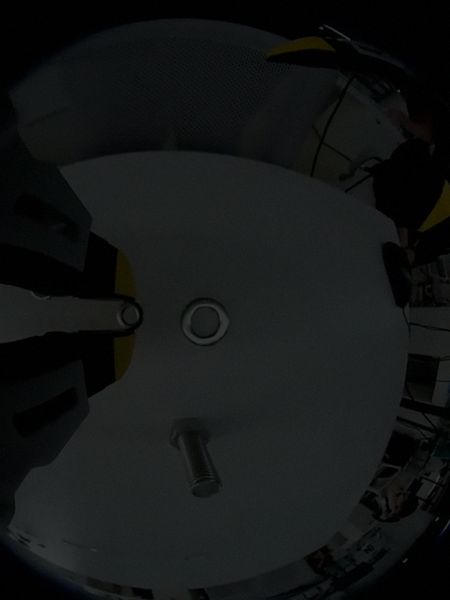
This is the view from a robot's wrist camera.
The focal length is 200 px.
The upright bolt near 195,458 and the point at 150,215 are 17.4 cm apart.
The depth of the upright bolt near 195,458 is 9.7 cm.
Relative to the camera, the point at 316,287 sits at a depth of 17.7 cm.
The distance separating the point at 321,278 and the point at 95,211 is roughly 21.6 cm.
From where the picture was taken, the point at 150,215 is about 13.6 cm away.
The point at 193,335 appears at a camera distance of 14.2 cm.
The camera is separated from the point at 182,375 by 13.9 cm.
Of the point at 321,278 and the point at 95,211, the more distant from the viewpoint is the point at 321,278.
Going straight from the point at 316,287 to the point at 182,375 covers 14.5 cm.
